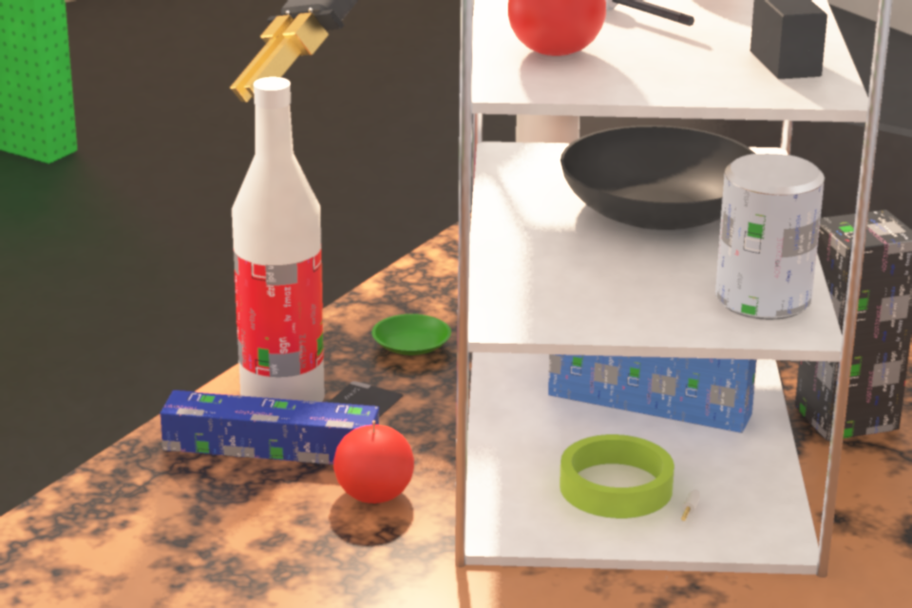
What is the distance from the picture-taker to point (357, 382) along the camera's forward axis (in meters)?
1.810

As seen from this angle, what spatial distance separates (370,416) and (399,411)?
8.6 centimetres

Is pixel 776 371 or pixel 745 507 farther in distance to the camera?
pixel 776 371

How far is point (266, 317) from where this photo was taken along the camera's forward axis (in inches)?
67.32

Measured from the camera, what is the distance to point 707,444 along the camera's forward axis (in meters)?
1.701

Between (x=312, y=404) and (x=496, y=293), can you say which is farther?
(x=312, y=404)

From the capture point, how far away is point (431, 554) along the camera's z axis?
61.45 inches

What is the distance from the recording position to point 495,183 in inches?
67.98

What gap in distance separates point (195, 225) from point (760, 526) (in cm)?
237.2

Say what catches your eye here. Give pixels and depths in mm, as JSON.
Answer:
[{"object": "box", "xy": [259, 426], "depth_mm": 1674}, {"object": "can", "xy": [769, 236], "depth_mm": 1461}]

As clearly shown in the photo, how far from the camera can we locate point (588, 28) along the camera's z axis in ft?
4.699

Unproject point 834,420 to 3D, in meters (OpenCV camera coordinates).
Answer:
(0.284, 0.087, 1.475)

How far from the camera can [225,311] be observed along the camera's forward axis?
348.5cm

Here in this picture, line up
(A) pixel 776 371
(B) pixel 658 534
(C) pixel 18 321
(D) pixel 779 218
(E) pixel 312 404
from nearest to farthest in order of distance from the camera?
(D) pixel 779 218
(B) pixel 658 534
(E) pixel 312 404
(A) pixel 776 371
(C) pixel 18 321

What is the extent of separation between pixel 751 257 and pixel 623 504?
24.4 cm

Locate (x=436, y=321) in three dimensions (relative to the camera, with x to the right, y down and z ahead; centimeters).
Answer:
(-1.9, 1.7, 189.3)

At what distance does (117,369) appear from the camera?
3290mm

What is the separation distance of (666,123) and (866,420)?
1.957ft
